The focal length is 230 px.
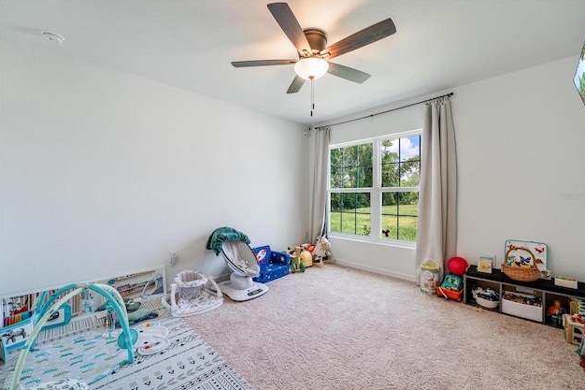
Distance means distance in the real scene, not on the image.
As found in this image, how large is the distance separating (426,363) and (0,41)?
4.25 m

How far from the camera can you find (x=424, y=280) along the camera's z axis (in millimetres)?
2847

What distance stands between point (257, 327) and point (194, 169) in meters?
2.06

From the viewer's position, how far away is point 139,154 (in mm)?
2687

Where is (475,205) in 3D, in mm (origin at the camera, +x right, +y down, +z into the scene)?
(2190, 124, 2785)

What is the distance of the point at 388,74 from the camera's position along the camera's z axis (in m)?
2.58

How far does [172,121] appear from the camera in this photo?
2907 mm

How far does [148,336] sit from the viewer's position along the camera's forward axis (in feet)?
6.54

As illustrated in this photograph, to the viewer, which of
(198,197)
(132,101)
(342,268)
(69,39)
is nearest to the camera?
(69,39)

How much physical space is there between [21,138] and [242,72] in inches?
81.2

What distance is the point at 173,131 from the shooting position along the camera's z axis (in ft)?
9.57

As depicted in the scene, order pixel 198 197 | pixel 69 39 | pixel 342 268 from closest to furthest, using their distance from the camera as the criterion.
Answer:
pixel 69 39 → pixel 198 197 → pixel 342 268

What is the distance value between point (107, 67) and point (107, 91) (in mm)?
239

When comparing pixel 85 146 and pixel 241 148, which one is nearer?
pixel 85 146

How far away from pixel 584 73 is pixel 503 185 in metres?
1.39

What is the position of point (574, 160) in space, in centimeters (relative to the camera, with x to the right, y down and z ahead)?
(272, -33, 223)

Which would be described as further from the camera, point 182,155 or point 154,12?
point 182,155

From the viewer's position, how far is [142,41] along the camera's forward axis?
2055 millimetres

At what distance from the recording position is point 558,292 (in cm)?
207

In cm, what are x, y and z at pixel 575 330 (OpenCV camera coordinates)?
(225, 108, 184)

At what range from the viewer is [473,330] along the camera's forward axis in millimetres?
2077

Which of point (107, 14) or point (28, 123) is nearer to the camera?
point (107, 14)

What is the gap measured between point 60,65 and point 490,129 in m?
4.50
